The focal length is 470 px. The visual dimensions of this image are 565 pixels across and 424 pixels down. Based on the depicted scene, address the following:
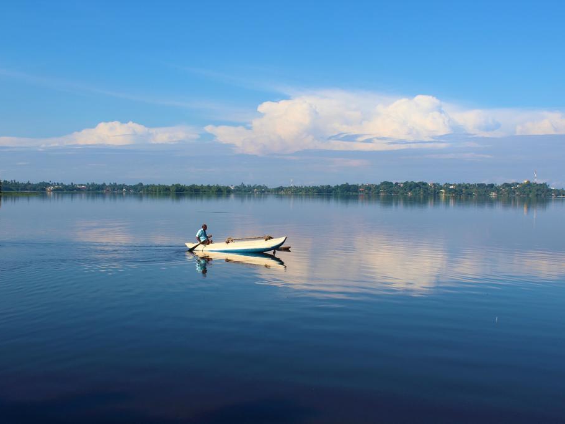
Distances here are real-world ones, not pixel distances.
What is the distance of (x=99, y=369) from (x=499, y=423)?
11148mm

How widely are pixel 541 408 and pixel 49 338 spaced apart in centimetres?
1579

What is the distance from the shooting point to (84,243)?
149ft

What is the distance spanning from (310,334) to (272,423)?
6594 mm

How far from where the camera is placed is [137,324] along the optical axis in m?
18.7

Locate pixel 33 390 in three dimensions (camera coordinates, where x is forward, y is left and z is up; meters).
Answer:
(12.55, 6.77, -4.84)

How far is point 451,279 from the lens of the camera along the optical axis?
29.7 metres

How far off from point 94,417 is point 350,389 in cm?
675

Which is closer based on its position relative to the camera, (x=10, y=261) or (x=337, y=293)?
(x=337, y=293)

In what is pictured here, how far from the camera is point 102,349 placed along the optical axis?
51.5 ft

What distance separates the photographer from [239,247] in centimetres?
3950

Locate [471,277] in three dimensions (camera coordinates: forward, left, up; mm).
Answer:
(30365, -12212, -4262)

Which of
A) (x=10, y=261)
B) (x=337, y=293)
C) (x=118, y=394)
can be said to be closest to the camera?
(x=118, y=394)

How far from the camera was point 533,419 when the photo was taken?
11.9 metres

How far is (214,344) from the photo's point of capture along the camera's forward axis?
54.2 ft

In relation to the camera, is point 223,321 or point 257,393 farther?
point 223,321

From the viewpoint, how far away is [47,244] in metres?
44.2

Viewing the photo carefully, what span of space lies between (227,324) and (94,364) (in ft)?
19.0

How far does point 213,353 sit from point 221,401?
11.1ft

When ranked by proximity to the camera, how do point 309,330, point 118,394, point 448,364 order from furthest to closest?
point 309,330 > point 448,364 > point 118,394

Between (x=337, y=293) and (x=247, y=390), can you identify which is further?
(x=337, y=293)

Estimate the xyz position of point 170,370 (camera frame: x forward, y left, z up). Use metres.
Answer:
(14.11, 3.41, -4.81)

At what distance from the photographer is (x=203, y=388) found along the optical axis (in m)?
13.0
